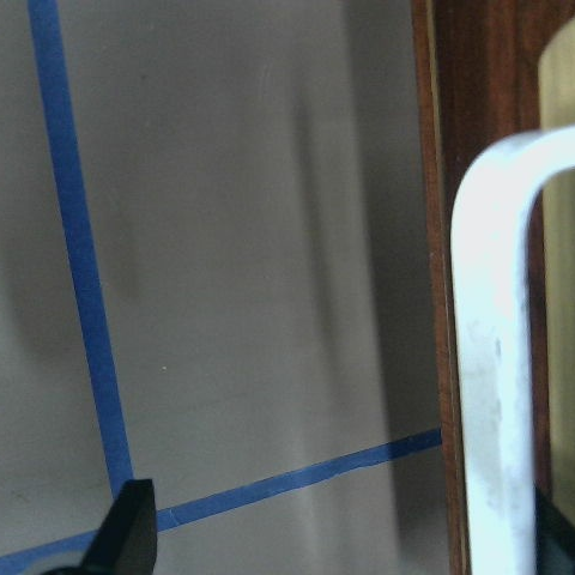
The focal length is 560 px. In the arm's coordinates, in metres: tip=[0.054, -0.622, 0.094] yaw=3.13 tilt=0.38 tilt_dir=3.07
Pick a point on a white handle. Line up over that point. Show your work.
White handle: at (501, 186)
Where the gripper would land: (224, 390)
Error right in the picture ≈ 0.022 m
Error up in the picture ≈ 0.083 m
Picture right, in the arm's axes = (cos(yaw), sin(yaw)) = (cos(3.13), sin(3.13)) = (-1.000, 0.012)
Picture up, in the arm's axes = (-sin(yaw), cos(yaw)) = (-0.012, -1.000)
Move = error right · picture right + error up · picture up = 0.022 · (-1.000, 0.012) + 0.083 · (-0.012, -1.000) = (-0.023, -0.083) m
Goal = tip + move = (0.054, -0.622) + (-0.023, -0.083) = (0.031, -0.705) m
Length of the move = √((-0.023)² + (-0.083)²) = 0.086 m
Lined up before moving (within 0.02 m)? 0.086 ≥ 0.02, so no
